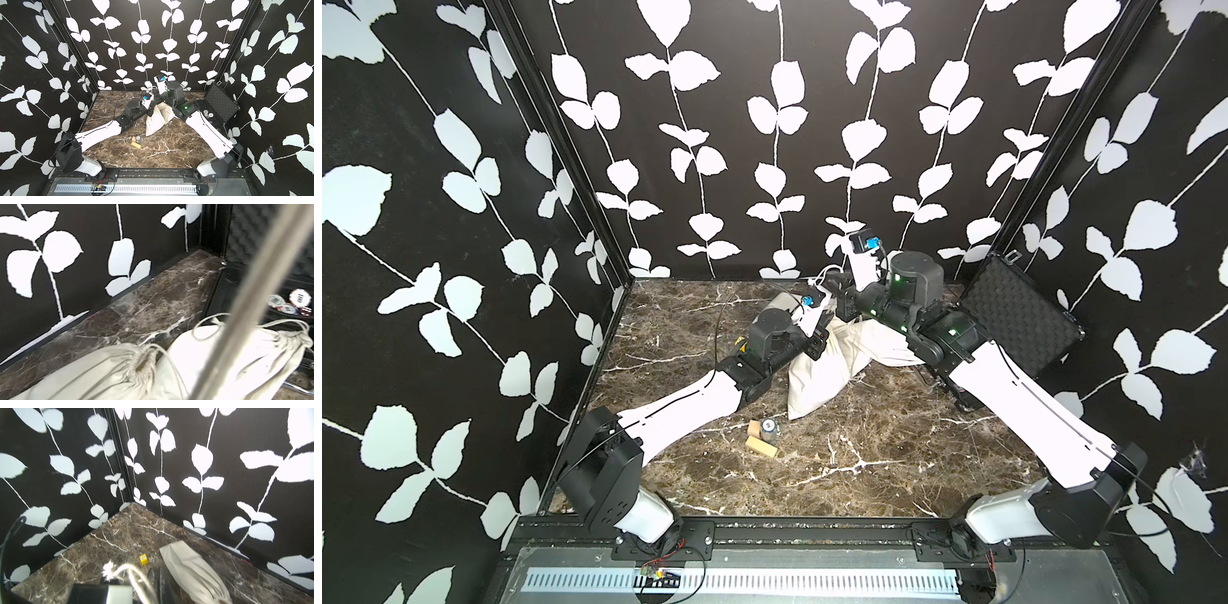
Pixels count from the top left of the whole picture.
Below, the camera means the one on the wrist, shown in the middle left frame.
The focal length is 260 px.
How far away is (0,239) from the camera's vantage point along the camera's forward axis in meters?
0.423

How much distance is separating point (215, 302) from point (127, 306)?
19.3cm

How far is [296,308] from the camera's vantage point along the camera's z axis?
0.542 m

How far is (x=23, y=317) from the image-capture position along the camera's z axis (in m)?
0.515

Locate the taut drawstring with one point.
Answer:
(276, 257)

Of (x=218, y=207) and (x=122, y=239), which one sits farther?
(x=218, y=207)

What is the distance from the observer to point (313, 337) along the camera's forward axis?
47.8 centimetres

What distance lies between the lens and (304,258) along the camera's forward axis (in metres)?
0.554

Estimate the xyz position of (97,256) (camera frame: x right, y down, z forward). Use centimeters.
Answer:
(-12.8, -9.5, 57.0)

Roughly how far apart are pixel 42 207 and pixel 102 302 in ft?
0.826

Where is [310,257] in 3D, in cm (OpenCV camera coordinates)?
(32.5, -9.1, 54.6)

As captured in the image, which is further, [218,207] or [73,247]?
[218,207]

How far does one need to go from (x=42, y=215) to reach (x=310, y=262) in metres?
0.540

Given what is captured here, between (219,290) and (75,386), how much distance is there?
0.378 m

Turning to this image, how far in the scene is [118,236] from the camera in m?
0.583

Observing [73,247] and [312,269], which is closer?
[73,247]

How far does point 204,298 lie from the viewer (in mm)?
600

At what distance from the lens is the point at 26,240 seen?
451mm
